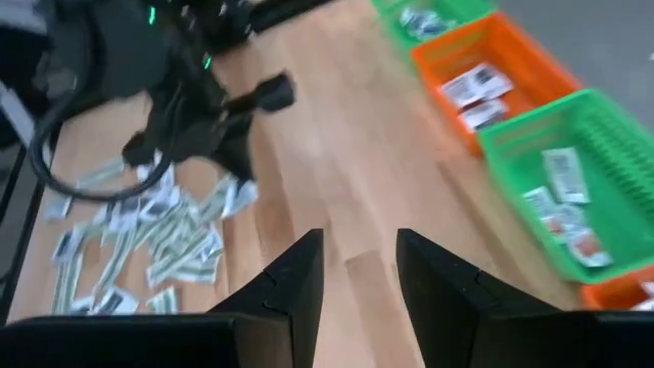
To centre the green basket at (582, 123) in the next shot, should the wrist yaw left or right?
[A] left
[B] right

[B]

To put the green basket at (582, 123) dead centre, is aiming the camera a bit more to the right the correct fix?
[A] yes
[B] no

[A]

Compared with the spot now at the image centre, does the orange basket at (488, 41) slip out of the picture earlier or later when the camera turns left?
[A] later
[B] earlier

[B]

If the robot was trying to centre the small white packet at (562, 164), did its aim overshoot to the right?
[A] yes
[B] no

[B]

